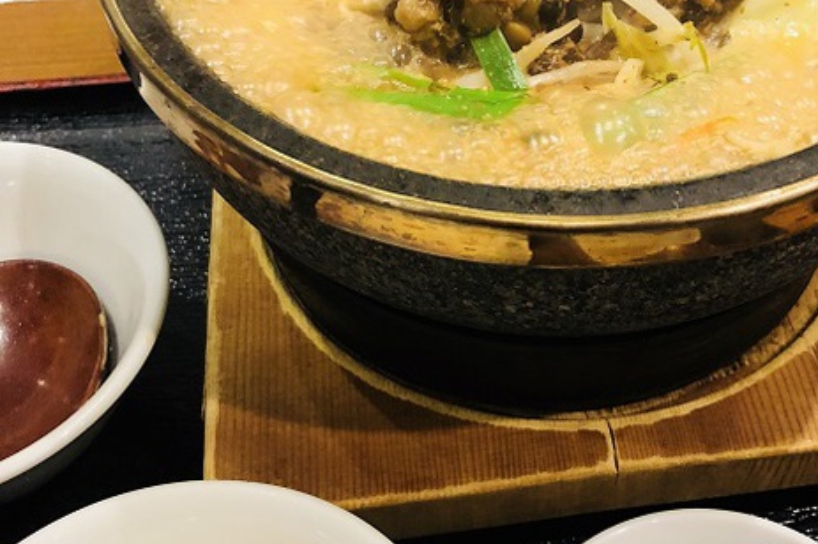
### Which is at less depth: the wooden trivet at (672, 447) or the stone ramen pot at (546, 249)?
The stone ramen pot

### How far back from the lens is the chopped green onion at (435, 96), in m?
~0.348 m

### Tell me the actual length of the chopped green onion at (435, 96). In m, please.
~0.039 m

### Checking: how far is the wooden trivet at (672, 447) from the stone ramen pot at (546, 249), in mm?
~89 mm

